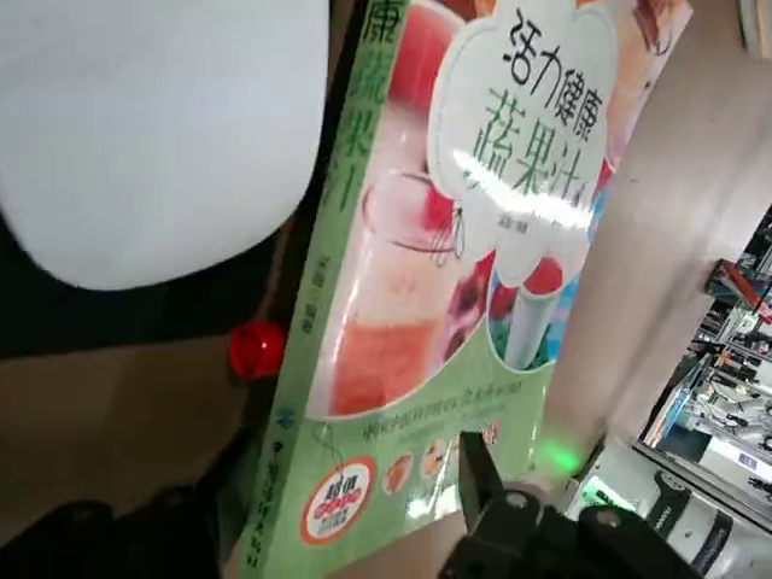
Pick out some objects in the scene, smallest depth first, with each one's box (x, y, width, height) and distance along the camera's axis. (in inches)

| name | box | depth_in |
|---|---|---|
| white rounded board | [0, 0, 328, 290] | 2.8 |
| red plastic cap | [229, 322, 57, 58] | 5.1 |

